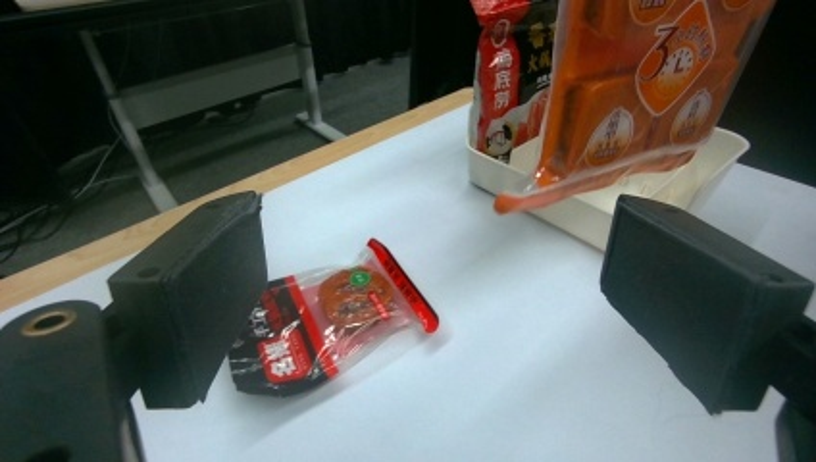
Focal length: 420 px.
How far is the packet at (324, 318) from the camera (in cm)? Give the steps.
True size ≈ 14.8 cm
Edges: (229, 364), (409, 279)
Apparent size = √((409 − 229)² + (364 − 279)²) = 199 px
Distance from the camera = focal length × true size ÷ apparent size = 420 × 14.8 ÷ 199 = 31.2 cm
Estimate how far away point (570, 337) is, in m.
0.328
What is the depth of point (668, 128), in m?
0.267
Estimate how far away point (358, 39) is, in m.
2.464
